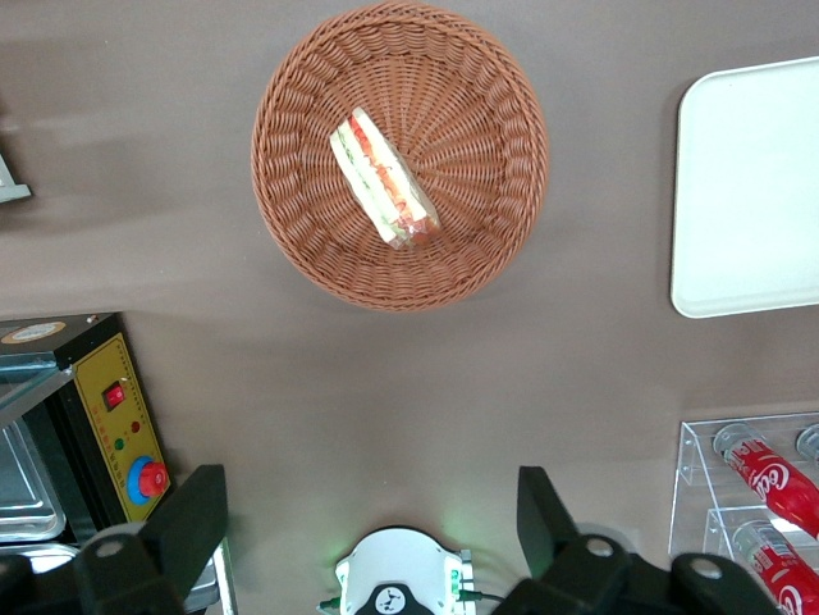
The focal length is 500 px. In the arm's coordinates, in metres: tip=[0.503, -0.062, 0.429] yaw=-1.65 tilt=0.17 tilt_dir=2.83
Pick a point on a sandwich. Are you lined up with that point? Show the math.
Sandwich: at (384, 192)
Spot straight below the gripper: (414, 239)
Error right in the image ≈ -0.024 m
Error up in the image ≈ 0.059 m
Image right, in the arm's axes = (cos(yaw), sin(yaw)) = (cos(-1.65), sin(-1.65)) = (-0.079, -0.997)
Image up, in the arm's axes = (-sin(yaw), cos(yaw)) = (0.997, -0.079)
Move = error right * image right + error up * image up = -0.024 * (-0.079, -0.997) + 0.059 * (0.997, -0.079) = (0.061, 0.019) m
Target = tip + move = (0.503, -0.062) + (0.061, 0.019) = (0.564, -0.043) m
Length of the move = sqrt(0.061^2 + 0.019^2) = 0.064 m
Lined up (within 0.02 m)? 0.064 >= 0.02, so no
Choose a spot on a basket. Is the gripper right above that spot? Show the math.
Basket: at (307, 244)
Spot straight below the gripper: (414, 239)
Error right in the image ≈ -0.115 m
Error up in the image ≈ 0.000 m
Image right, in the arm's axes = (cos(yaw), sin(yaw)) = (cos(-1.65), sin(-1.65)) = (-0.079, -0.997)
Image up, in the arm's axes = (-sin(yaw), cos(yaw)) = (0.997, -0.079)
Move = error right * image right + error up * image up = -0.115 * (-0.079, -0.997) + 0.000 * (0.997, -0.079) = (0.009, 0.115) m
Target = tip + move = (0.503, -0.062) + (0.009, 0.115) = (0.512, 0.053) m
Length of the move = sqrt(0.009^2 + 0.115^2) = 0.115 m
Lined up (within 0.02 m)? 0.115 >= 0.02, so no
